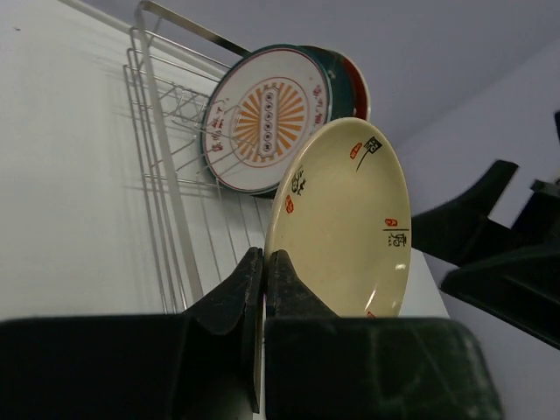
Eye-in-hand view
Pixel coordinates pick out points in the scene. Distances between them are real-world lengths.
Going straight from the point at <377, 130> to the point at <477, 266> covers 100 mm.
Seen from the camera, the point at <59, 107> lies at a depth of 373 mm.
Taking depth into account, the point at <49, 171> and the point at <389, 235> are 324 mm apart.
The direct distance between the point at <29, 283> and the point at <21, 48> works out to 273 mm.
The camera is separated from the point at <49, 171> by 333 mm.
Of the point at <389, 235> and the point at <477, 266>, the one farther from the camera is the point at <389, 235>.
